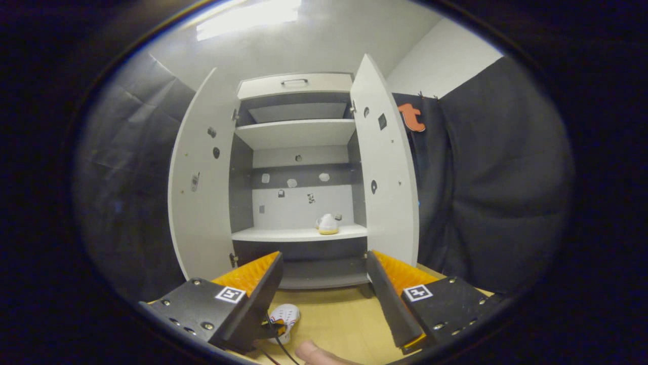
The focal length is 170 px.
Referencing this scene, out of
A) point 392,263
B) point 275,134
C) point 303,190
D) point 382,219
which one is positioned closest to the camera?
point 392,263

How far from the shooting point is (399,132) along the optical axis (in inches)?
11.16

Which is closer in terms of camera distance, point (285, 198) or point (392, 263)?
point (392, 263)

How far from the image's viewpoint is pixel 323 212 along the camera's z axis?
0.81m

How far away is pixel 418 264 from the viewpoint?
578 mm

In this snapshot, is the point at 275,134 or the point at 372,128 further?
the point at 275,134

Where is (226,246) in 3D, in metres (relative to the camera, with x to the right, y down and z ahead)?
(-0.341, 0.233, 0.448)

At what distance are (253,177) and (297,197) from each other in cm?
26.3

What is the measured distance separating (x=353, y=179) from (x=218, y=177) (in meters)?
0.59

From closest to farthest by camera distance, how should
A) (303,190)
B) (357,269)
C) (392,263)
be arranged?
1. (392,263)
2. (357,269)
3. (303,190)

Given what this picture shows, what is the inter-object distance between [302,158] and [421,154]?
2.366 feet

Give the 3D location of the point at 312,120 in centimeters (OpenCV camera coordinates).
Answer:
(-4.9, -29.6, 59.2)

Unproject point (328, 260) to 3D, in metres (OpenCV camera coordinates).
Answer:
(0.017, 0.367, 0.638)

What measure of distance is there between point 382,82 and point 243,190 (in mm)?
704

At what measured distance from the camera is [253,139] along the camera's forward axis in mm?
676

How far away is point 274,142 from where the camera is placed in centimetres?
74.1

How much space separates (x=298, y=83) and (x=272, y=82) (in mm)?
127

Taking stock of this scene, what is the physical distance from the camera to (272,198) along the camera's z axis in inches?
31.23

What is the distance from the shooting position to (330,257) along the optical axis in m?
0.68

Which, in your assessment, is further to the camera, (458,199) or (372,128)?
(458,199)

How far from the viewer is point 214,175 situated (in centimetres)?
44.6

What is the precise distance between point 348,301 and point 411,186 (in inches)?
19.91

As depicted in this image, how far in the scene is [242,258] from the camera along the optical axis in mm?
532
